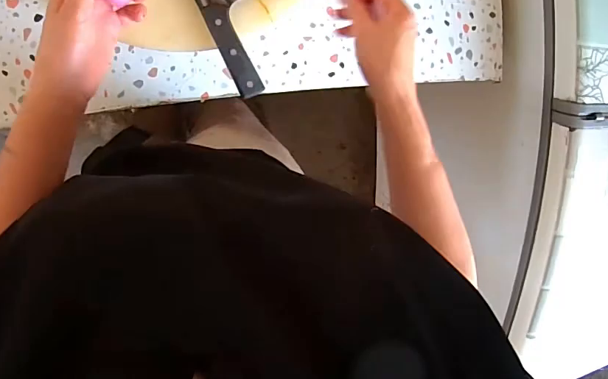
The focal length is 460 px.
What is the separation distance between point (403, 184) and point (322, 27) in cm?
27.0

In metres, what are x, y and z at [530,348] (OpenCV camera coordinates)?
(0.436, 0.289, 0.737)

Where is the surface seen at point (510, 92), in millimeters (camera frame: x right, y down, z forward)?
(352, -158, 694)

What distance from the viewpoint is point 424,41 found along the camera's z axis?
62.4 cm

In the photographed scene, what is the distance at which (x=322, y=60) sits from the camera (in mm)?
605

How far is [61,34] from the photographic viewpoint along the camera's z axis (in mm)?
297

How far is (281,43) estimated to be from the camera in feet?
1.922

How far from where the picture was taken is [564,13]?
0.537 metres

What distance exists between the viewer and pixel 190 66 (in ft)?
1.873

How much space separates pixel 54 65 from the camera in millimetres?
302

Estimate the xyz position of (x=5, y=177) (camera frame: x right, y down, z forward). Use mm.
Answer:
(-236, -10, 305)

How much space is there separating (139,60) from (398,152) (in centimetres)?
35.2

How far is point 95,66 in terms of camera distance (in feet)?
1.119

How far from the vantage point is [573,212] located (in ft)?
2.064
